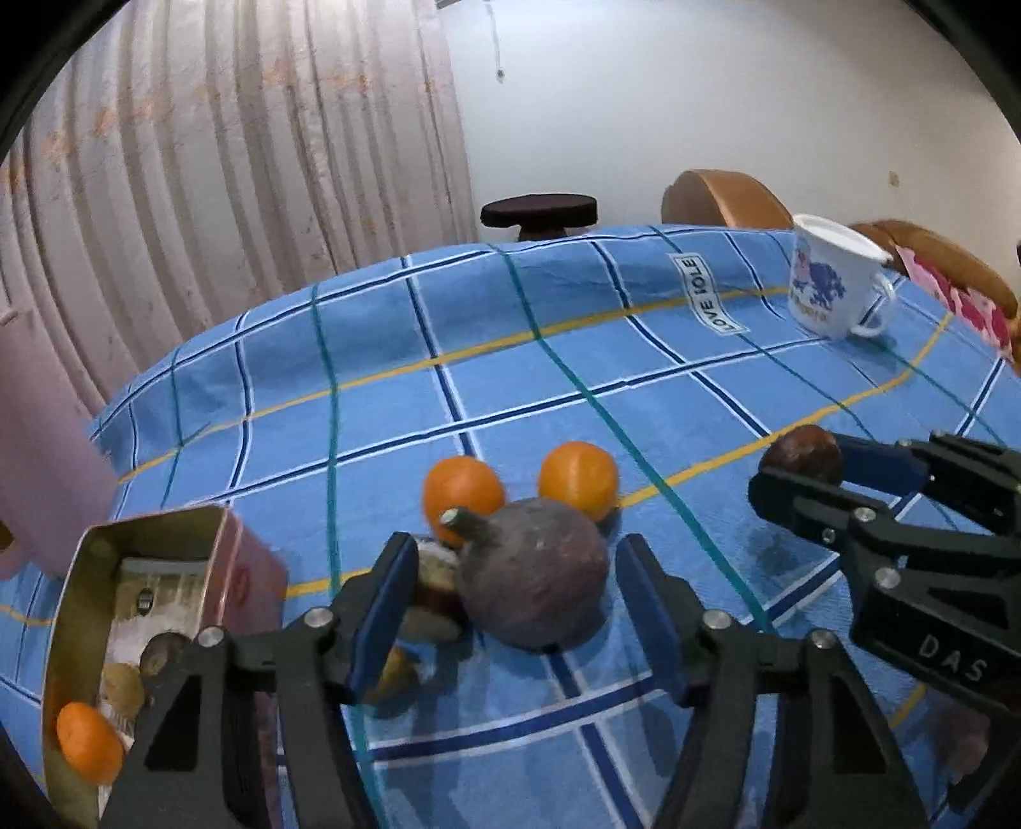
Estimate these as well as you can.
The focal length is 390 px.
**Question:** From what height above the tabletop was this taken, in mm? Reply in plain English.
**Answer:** The camera is 143 millimeters above the tabletop.

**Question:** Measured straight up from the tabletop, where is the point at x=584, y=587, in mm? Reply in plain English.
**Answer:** Measured up from the tabletop, the point at x=584, y=587 is at 36 millimeters.

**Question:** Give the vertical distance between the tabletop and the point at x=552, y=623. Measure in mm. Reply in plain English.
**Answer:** Relative to the tabletop, the height of the point at x=552, y=623 is 30 millimeters.

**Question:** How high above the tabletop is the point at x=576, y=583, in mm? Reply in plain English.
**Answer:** Relative to the tabletop, the height of the point at x=576, y=583 is 38 millimeters.

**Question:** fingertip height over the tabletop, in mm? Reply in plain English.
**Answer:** The tool tip's height over the tabletop is 28 millimeters.

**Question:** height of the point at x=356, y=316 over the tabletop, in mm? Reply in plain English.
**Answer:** Measured up from the tabletop, the point at x=356, y=316 is at 38 millimeters.

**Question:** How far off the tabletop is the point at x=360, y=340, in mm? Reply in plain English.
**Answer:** Relative to the tabletop, the height of the point at x=360, y=340 is 22 millimeters.

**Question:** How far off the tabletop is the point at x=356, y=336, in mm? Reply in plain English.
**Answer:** Relative to the tabletop, the height of the point at x=356, y=336 is 26 millimeters.

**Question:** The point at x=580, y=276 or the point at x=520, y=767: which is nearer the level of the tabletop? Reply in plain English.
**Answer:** Of the point at x=580, y=276 and the point at x=520, y=767, the point at x=520, y=767 is lower.

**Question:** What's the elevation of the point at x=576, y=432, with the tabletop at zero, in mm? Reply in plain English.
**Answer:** The point at x=576, y=432 is 0 millimeters above the tabletop.

